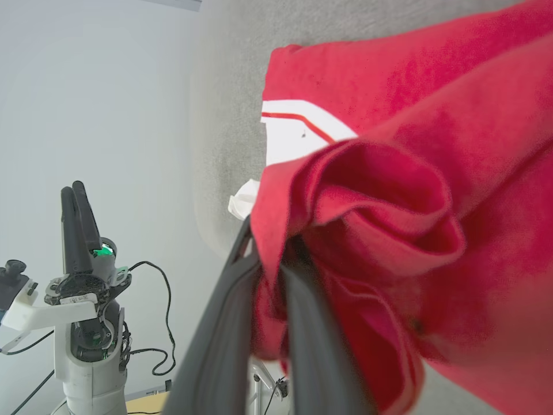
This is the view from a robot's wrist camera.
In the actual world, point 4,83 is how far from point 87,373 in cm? 70.8 centimeters
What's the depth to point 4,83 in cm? 60.4 centimeters
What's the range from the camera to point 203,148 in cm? 47.7 centimeters
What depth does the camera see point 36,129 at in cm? 65.3 centimeters
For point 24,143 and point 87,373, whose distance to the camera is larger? Point 24,143
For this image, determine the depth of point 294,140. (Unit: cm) 19.1 centimeters
